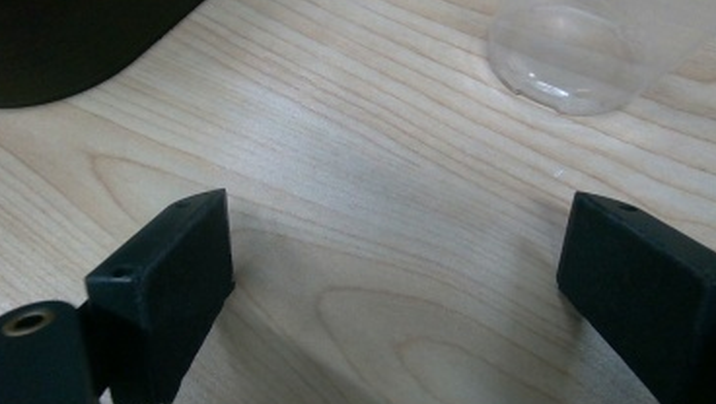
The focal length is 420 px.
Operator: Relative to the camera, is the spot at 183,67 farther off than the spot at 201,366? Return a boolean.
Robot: True
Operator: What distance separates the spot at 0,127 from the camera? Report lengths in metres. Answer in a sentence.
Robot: I'd say 0.121 m.
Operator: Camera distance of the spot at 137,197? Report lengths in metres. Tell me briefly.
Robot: Roughly 0.110 m from the viewpoint.
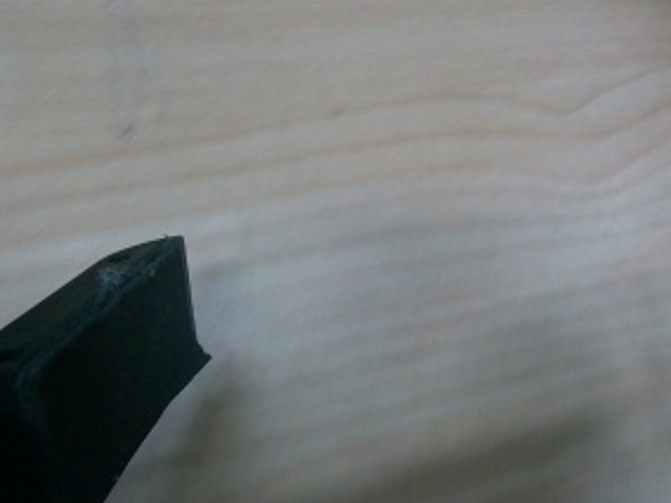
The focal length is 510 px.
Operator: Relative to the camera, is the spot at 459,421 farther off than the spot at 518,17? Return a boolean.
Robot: False
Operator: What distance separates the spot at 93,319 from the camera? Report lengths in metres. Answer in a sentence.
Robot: I'd say 0.067 m.
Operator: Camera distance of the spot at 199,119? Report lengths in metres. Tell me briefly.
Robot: Roughly 0.142 m from the viewpoint.
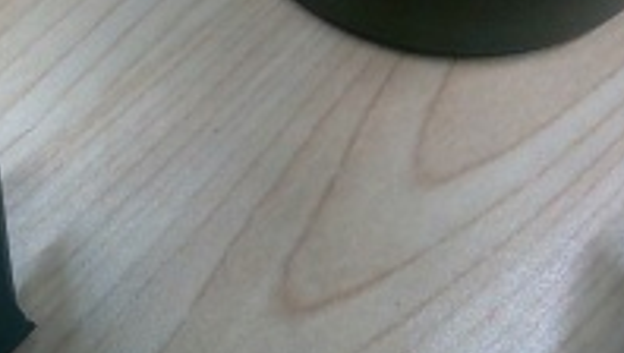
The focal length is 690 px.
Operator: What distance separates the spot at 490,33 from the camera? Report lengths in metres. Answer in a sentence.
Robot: I'd say 0.107 m.
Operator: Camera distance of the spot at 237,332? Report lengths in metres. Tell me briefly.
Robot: Roughly 0.094 m from the viewpoint.
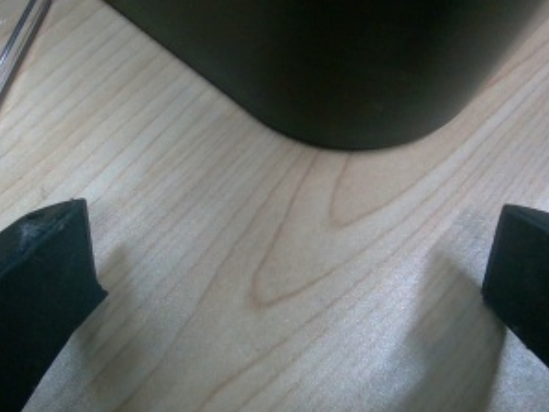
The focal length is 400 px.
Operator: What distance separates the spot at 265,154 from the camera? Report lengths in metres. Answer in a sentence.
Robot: I'd say 0.111 m.
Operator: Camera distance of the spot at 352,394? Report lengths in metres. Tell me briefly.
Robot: Roughly 0.087 m from the viewpoint.
